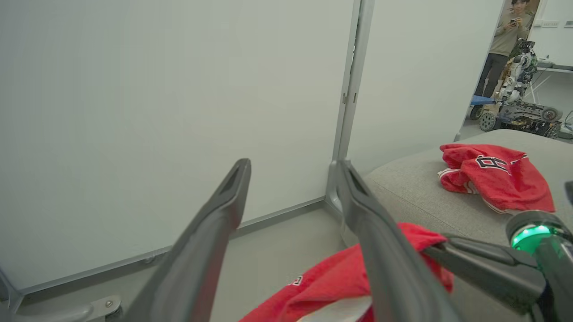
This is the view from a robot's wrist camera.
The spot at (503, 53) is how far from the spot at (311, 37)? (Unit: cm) Approximately 371.2 centimetres.
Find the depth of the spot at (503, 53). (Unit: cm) Approximately 277.9 centimetres.
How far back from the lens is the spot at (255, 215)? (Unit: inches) Approximately 30.4 inches.
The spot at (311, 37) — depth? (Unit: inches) Approximately 24.2 inches.
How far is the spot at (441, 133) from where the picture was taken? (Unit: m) Approximately 1.245 metres.
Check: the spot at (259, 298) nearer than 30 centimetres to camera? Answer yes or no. No.
